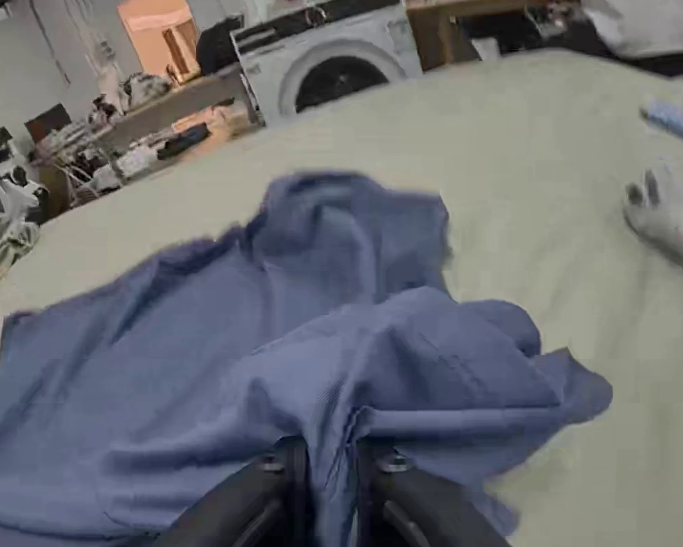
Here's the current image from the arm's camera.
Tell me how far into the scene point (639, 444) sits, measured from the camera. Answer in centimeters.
~15 centimeters
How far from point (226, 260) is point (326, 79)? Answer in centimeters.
~107 centimeters
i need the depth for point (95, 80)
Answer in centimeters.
~471 centimeters
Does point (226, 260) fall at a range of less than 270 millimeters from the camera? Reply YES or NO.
NO
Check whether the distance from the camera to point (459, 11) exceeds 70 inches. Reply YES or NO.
NO
